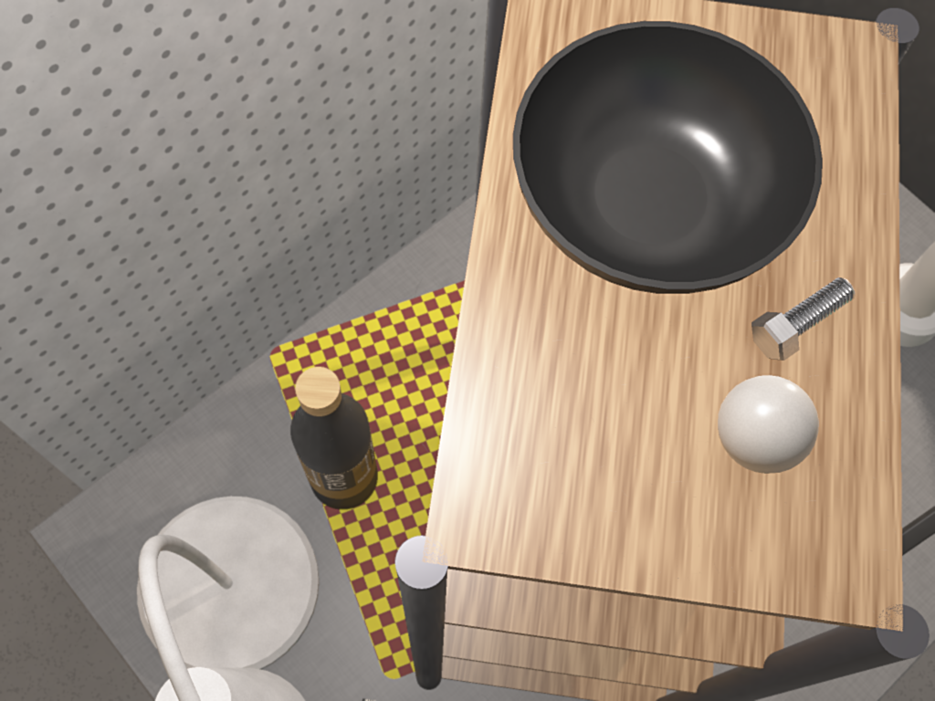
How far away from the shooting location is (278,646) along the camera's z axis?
89.3 centimetres

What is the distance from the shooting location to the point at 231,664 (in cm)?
88.7

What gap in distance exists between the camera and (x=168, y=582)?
91.0 centimetres

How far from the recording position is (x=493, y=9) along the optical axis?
56.8cm

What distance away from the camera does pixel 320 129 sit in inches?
58.82

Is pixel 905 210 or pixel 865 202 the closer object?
pixel 865 202

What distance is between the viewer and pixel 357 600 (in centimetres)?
92.6

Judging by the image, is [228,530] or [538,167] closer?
[538,167]

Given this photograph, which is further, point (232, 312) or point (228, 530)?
point (232, 312)

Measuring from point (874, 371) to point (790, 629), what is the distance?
0.510m

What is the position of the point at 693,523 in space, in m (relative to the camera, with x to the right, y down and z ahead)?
(0.093, 0.071, 0.452)

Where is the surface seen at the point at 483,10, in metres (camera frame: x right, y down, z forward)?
(0.023, -0.483, 1.565)

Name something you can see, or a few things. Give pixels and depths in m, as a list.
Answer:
- bottle [333,441]: 0.803 m
- bolt [798,319]: 0.472 m

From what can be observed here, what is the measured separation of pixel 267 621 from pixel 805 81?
60.4 centimetres

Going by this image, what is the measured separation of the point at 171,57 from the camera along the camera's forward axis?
1.171 meters

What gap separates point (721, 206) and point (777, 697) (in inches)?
21.79

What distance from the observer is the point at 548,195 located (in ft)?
1.608

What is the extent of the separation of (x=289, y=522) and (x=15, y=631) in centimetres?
104.9
